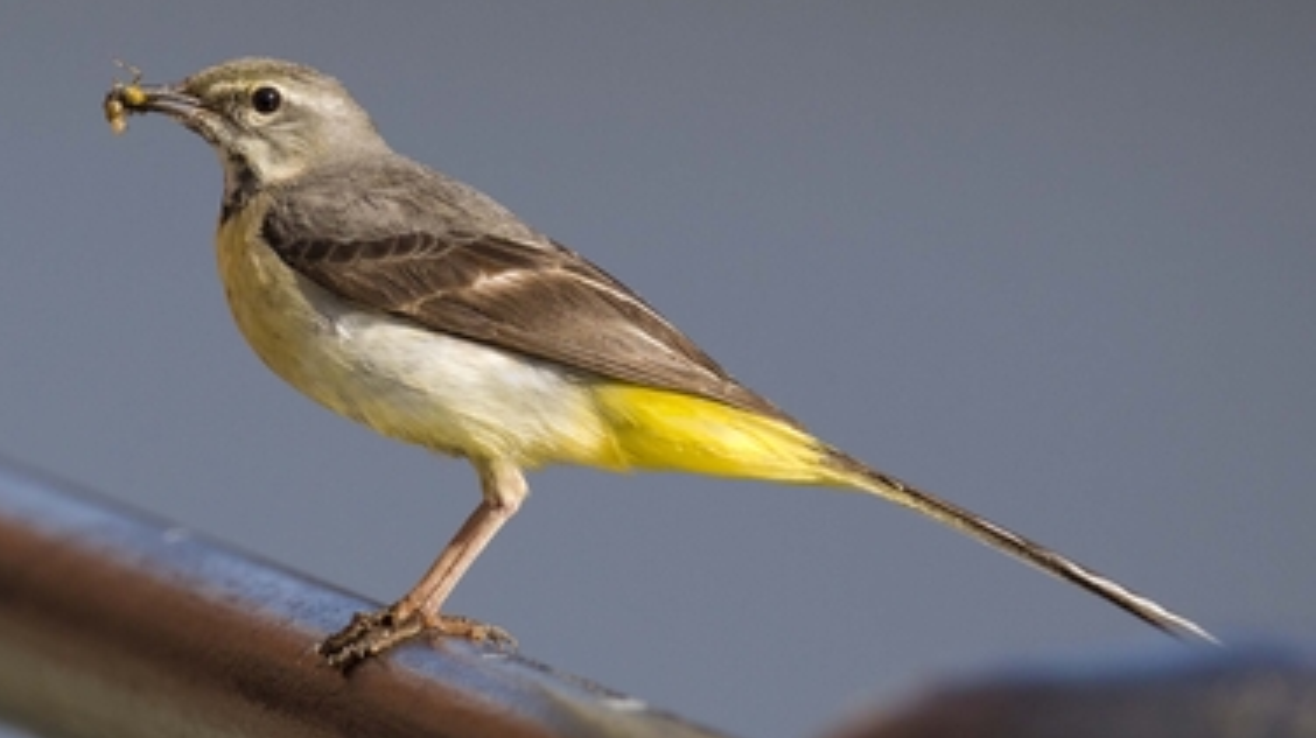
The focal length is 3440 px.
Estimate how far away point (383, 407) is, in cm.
49.1
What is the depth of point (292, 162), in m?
0.54
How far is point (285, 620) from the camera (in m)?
0.35
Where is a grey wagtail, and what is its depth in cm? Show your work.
Position in the image: (474, 334)
Edges: (106, 113), (1209, 638)
Size in pixels = √((1209 − 106)² + (638 − 113)²) = 1222 px
Real size ≈ 18.0 cm
Distance from the camera = focal length × real size ÷ size in pixels = 3440 × 18.0 ÷ 1222 = 50.7 cm
